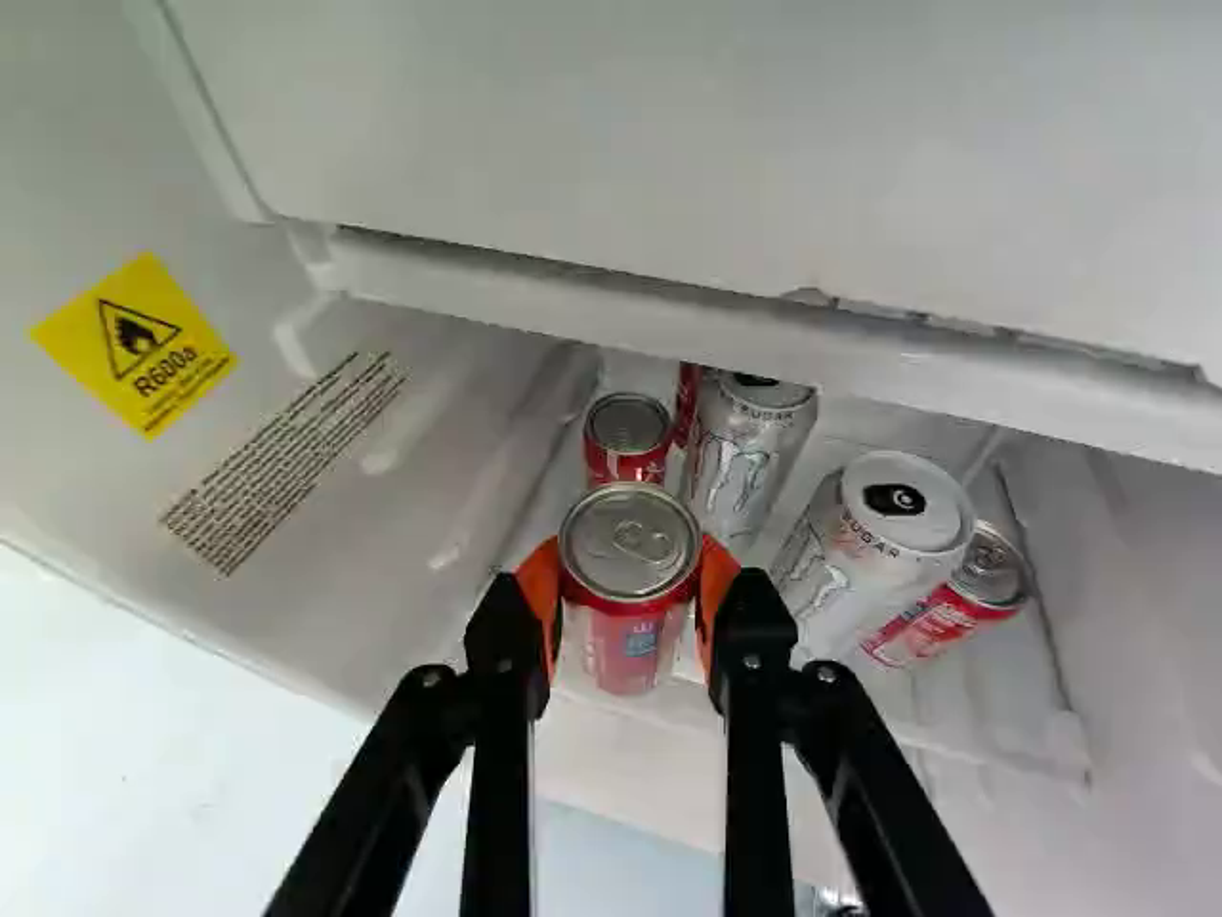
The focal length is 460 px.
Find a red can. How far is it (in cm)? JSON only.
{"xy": [625, 425], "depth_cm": 28.1}
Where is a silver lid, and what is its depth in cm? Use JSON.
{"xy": [990, 577], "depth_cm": 23.3}
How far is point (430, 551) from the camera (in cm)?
23.2
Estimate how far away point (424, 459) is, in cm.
21.2
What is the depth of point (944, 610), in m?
0.241
